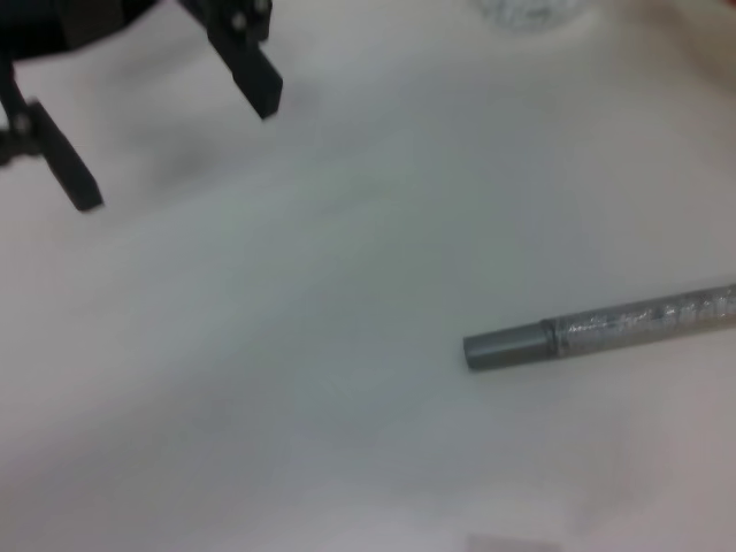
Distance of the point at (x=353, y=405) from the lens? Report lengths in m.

0.262

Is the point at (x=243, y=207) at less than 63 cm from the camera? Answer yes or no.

Yes

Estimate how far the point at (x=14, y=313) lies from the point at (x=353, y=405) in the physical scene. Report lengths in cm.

15.4

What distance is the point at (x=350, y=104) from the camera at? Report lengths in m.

0.321

